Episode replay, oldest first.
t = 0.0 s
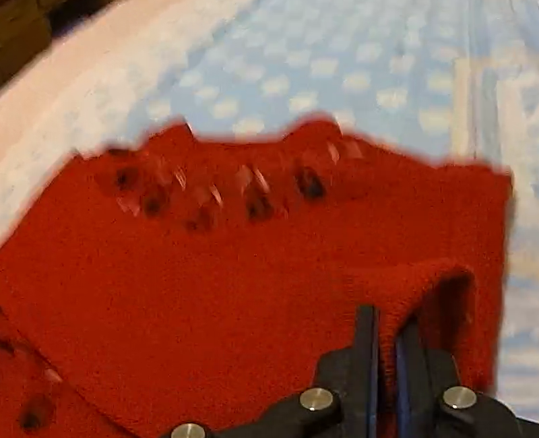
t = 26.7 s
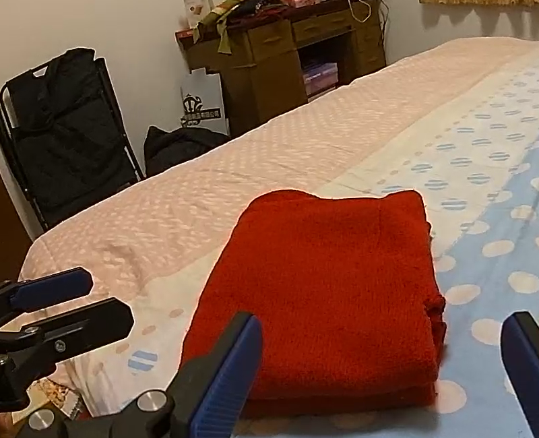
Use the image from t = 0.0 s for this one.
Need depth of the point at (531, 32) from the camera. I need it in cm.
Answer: 43.6 cm
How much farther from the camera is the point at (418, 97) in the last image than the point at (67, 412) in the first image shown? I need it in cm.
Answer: 57.7 cm
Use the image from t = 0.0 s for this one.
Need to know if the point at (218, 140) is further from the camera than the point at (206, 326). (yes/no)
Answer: Yes
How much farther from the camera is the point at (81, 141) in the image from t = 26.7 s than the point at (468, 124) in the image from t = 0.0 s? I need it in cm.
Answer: 145.4 cm
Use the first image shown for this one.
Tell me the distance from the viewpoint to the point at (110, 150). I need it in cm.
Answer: 41.0 cm
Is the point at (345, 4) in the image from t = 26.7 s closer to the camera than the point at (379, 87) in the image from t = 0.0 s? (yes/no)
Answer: No
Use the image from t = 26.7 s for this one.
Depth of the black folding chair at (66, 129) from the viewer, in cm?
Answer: 173.3 cm
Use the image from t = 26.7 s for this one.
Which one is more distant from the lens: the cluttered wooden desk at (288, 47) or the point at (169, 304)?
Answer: The cluttered wooden desk at (288, 47)
